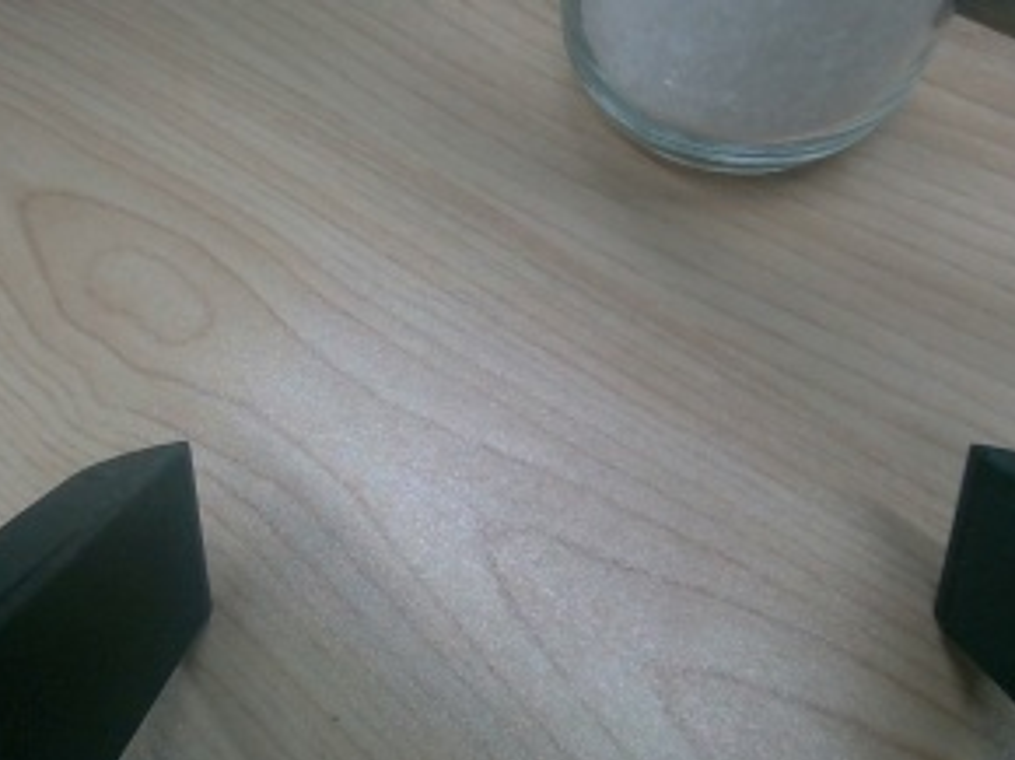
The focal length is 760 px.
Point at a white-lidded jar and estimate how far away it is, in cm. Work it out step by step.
Pixel: (743, 82)
Opposite edges: (586, 85), (911, 85)
Apparent span = 911 - 586 = 325 px
Real span: about 4.4 cm
Depth = focal length * real span / apparent span = 760 * 4.4 / 325 = 10.3 cm
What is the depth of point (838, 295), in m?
0.107
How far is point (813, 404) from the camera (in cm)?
10.0
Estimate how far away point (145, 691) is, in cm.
7.0
